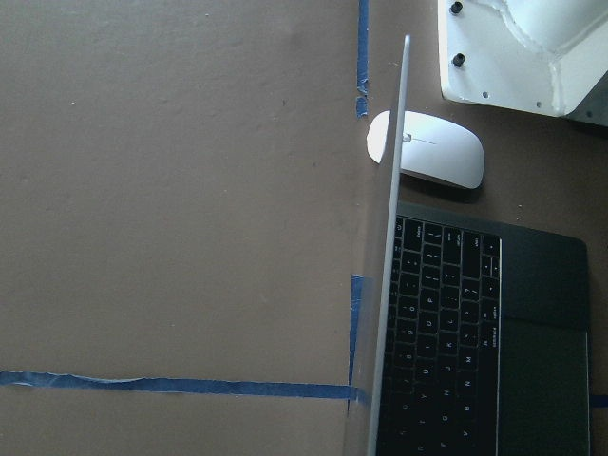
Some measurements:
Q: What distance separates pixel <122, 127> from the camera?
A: Looks like 35.3 centimeters.
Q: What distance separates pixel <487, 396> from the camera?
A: Looks like 35.2 centimeters.
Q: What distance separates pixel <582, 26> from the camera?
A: Looks like 42.0 centimeters.
